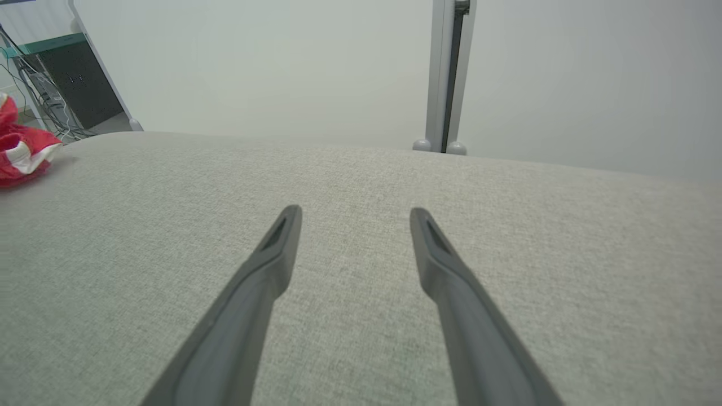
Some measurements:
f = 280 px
Depth ordering question: the point at [125, 54] in front of the metal post at [448, 73] relative to the camera? (yes/no)

No.

What's the distance from my viewpoint to the point at [439, 131]? Reply in plain English.

I'd say 21.9 inches.

Estimate how far from the lens the point at [212, 51] is. Reply in plain English.

25.0 inches, roughly.

At what distance from the camera does the point at [240, 285] appear? Reply in plain English.

The camera is 2.8 inches from the point at [240, 285].

distance camera the point at [623, 392]
Reply in plain English.

4.1 inches, roughly.

